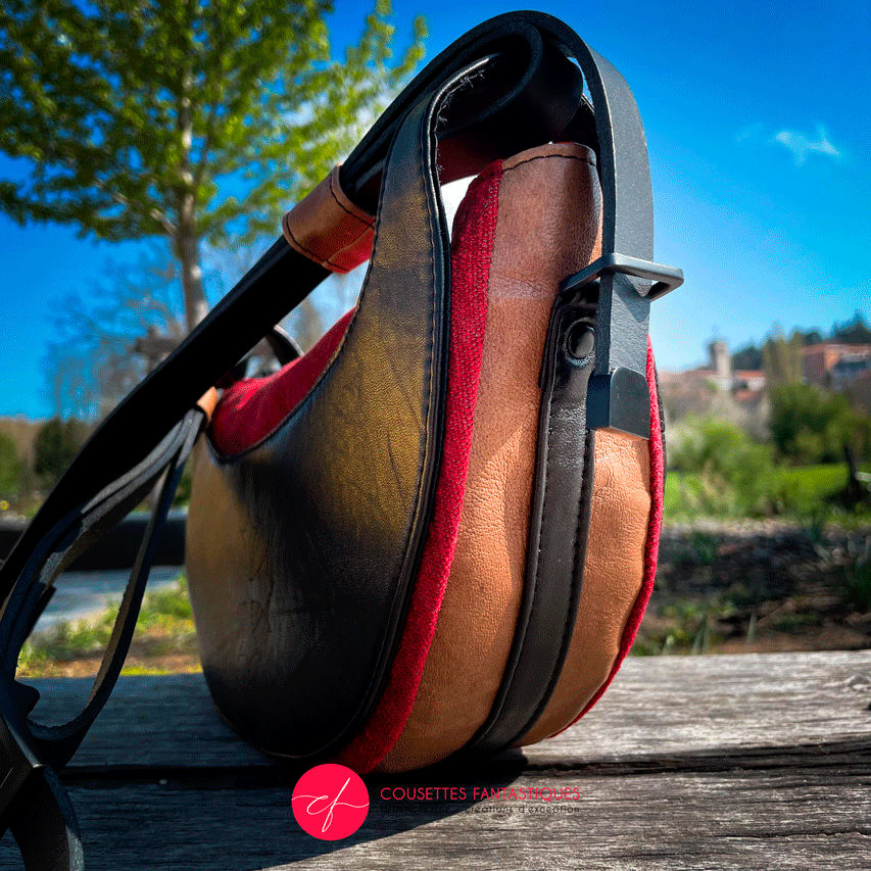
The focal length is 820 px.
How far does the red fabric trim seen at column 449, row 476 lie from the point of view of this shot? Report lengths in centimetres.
It's 25cm away.
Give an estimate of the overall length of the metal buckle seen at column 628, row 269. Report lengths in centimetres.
Around 4cm, longest side.
